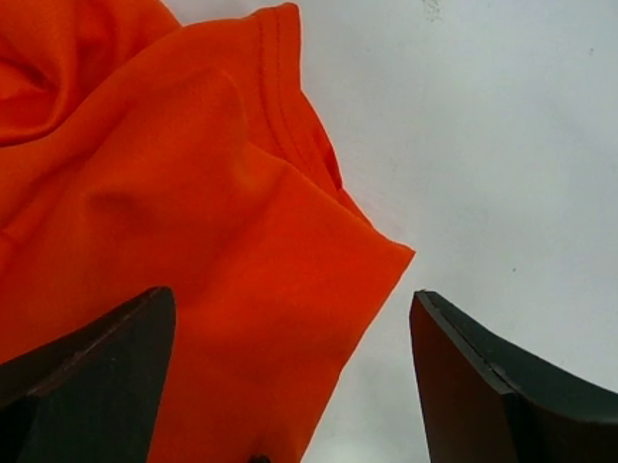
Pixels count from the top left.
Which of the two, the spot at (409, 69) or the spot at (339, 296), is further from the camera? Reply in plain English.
the spot at (409, 69)
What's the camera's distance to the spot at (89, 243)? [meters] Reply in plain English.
Looks like 0.167 m.
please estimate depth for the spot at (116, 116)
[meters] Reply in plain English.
The spot at (116, 116) sits about 0.180 m away.
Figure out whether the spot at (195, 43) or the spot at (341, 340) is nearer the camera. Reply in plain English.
the spot at (195, 43)
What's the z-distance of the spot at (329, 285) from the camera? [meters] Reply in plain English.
About 0.228 m.
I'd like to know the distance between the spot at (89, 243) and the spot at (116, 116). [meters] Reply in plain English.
My estimate is 0.043 m.
